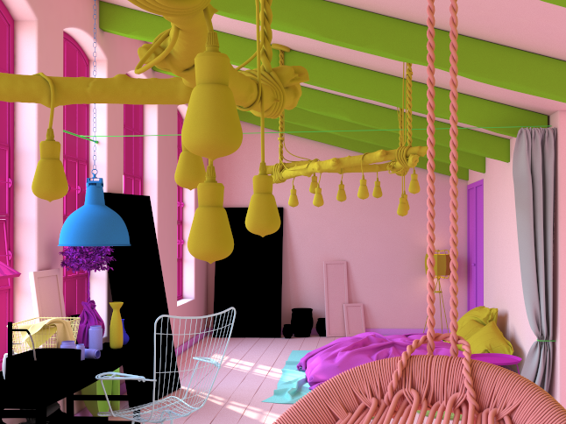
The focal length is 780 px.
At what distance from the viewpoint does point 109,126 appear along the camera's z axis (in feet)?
27.1

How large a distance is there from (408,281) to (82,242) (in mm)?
8440

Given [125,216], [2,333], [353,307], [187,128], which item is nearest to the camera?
[187,128]

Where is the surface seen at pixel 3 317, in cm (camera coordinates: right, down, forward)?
(-223, 84, 629)

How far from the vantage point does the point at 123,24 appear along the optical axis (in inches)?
313

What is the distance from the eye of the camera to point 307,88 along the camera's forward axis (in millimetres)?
9763

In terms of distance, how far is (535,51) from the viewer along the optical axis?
5518 millimetres

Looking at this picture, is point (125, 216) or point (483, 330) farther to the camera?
point (483, 330)

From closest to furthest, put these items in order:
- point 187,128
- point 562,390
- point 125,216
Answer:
point 187,128 → point 562,390 → point 125,216

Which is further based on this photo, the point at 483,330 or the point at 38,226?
the point at 483,330

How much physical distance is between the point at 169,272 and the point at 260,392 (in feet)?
9.31

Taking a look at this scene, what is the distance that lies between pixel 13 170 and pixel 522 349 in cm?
576

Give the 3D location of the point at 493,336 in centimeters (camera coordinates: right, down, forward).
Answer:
(246, 146, 895)

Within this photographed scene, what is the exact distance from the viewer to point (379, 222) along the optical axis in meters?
13.3

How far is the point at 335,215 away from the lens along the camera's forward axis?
13383 millimetres

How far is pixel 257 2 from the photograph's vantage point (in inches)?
88.5

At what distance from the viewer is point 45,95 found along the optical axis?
2.31 meters

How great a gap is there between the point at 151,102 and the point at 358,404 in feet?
4.71

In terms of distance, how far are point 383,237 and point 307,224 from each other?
1.32m

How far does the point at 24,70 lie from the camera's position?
6474 millimetres

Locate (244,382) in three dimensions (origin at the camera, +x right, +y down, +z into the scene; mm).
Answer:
(-450, 2022, 9215)

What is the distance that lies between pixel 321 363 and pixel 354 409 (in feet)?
25.7

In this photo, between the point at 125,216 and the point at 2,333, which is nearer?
the point at 2,333
